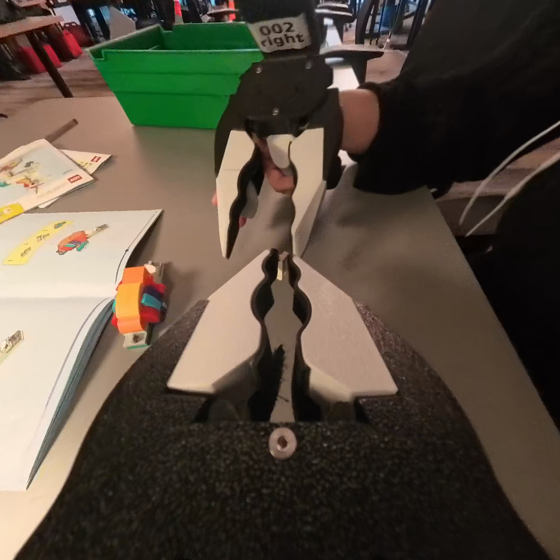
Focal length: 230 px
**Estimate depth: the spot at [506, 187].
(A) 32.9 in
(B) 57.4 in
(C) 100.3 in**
(B)

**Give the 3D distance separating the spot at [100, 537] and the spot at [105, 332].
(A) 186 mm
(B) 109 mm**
(A)

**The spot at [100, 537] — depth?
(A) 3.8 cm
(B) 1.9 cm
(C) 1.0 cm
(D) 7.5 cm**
(A)

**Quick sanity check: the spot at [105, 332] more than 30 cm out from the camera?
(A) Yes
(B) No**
(B)

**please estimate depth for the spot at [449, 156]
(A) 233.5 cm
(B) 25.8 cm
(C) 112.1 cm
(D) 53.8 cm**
(B)

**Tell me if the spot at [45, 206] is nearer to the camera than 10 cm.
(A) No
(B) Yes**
(A)

